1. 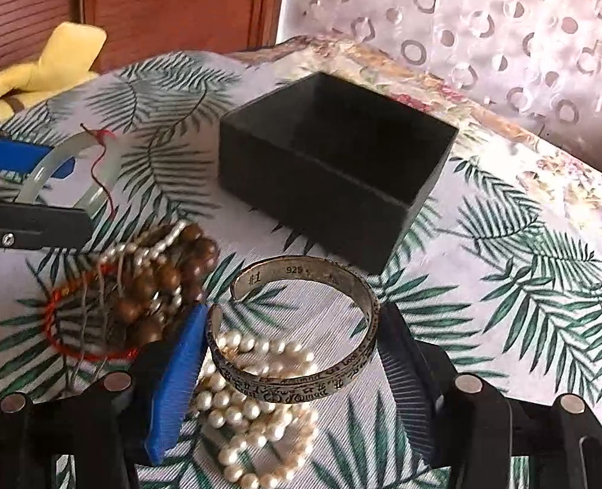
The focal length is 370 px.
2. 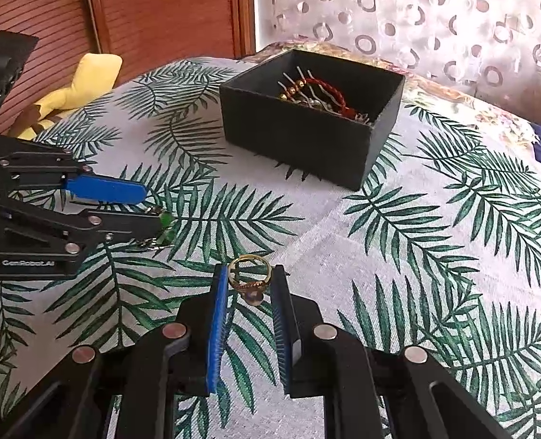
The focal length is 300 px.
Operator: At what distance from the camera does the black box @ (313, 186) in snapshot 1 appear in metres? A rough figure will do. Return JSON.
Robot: {"value_m": 0.20}
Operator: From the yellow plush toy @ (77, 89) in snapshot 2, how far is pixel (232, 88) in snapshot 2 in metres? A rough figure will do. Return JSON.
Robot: {"value_m": 0.51}
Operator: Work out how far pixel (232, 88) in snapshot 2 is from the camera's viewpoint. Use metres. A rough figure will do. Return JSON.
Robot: {"value_m": 0.21}
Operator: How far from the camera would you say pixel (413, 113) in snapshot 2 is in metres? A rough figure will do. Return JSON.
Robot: {"value_m": 0.30}
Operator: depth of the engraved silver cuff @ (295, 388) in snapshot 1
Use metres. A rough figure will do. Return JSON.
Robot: {"value_m": 0.10}
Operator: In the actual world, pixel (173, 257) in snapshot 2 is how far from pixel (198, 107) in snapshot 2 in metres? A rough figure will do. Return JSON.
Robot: {"value_m": 0.20}
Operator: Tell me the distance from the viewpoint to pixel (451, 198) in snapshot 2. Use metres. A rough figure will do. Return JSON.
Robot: {"value_m": 0.21}
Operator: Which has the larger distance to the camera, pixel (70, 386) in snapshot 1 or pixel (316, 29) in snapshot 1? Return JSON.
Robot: {"value": "pixel (316, 29) in snapshot 1"}
